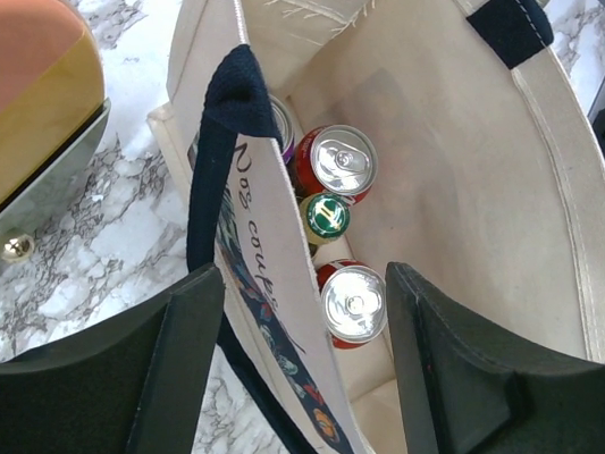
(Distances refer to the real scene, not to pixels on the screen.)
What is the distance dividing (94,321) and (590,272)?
0.353 meters

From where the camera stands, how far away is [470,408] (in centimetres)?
6.6

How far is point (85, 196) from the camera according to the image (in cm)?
37.5

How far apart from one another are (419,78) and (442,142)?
0.153ft

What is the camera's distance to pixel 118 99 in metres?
0.394

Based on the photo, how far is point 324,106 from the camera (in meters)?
0.395

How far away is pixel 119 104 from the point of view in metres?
0.394

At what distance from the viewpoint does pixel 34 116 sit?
0.771 feet

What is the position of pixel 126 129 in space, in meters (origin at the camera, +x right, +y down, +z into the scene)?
(-0.153, -0.085, 0.393)

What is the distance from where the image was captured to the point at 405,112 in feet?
1.030

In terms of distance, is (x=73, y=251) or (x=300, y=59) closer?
(x=300, y=59)

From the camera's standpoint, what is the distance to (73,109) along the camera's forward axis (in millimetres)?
266

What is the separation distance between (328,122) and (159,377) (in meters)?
0.335

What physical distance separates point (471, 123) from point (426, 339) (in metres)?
0.216

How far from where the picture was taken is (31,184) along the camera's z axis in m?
0.280

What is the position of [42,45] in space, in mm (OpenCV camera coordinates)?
(-116, -81, 201)

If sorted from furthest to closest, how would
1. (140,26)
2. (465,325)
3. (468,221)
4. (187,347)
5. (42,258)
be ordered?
(140,26) → (42,258) → (468,221) → (187,347) → (465,325)

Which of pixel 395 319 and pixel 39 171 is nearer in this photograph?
pixel 395 319

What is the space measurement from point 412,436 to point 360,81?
27.7cm

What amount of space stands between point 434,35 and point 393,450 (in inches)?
10.97

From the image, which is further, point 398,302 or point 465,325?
point 398,302

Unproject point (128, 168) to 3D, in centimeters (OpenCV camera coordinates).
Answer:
(-14.9, -5.0, 38.9)

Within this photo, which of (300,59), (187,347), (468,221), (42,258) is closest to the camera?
(187,347)
